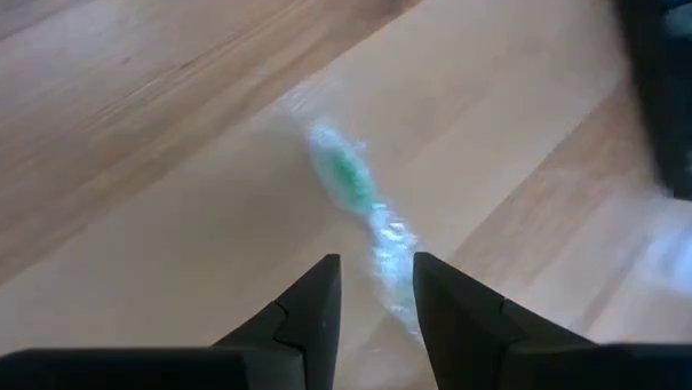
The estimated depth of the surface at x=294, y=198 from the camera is 122mm.
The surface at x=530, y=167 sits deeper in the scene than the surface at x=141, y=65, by 73mm.
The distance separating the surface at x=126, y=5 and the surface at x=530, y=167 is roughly 165mm.
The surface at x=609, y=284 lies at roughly 211mm from the camera.
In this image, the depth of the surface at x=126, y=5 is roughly 95mm.
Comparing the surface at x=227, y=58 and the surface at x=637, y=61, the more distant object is the surface at x=637, y=61.
